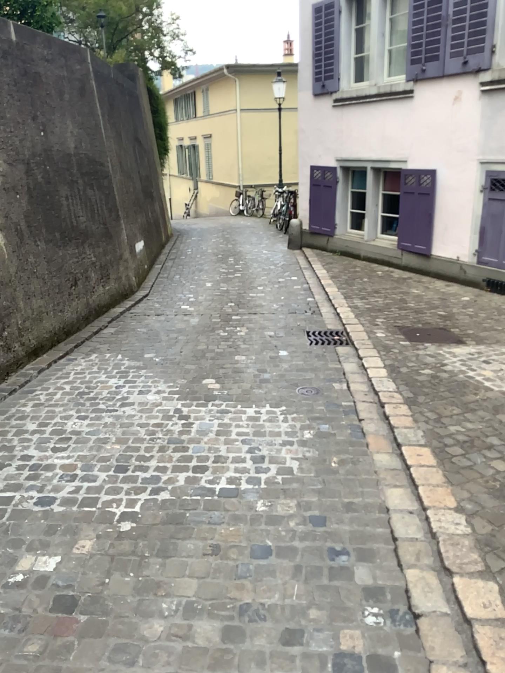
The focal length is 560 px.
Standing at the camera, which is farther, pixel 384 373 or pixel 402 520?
pixel 384 373

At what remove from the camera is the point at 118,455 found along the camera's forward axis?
9.92 ft

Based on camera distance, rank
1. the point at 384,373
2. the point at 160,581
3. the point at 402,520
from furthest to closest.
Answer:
the point at 384,373 > the point at 402,520 > the point at 160,581

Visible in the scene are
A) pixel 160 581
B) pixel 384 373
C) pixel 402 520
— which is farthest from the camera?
pixel 384 373

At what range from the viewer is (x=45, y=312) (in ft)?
15.5

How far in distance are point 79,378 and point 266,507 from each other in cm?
209

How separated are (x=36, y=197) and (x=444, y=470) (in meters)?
3.85

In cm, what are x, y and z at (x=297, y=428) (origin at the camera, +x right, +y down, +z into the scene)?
(28, 60, 335)

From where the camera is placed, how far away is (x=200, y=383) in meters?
4.01

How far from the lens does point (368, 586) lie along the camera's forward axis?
2090 mm

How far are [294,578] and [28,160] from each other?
3.98 metres

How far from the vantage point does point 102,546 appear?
229 cm

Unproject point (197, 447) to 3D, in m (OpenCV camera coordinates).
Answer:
(-0.30, 0.66, 3.12)

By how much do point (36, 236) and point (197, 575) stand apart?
344cm

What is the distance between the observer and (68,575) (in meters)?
2.13

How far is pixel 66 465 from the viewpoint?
9.57 ft

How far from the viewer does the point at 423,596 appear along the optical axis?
2041 millimetres

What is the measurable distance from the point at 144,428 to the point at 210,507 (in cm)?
92

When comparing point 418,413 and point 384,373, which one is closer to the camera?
point 418,413

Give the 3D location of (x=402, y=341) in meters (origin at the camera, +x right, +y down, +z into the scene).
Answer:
(1.33, 0.11, 4.91)

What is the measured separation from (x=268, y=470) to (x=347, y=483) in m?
0.41

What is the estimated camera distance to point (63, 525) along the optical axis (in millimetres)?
2424
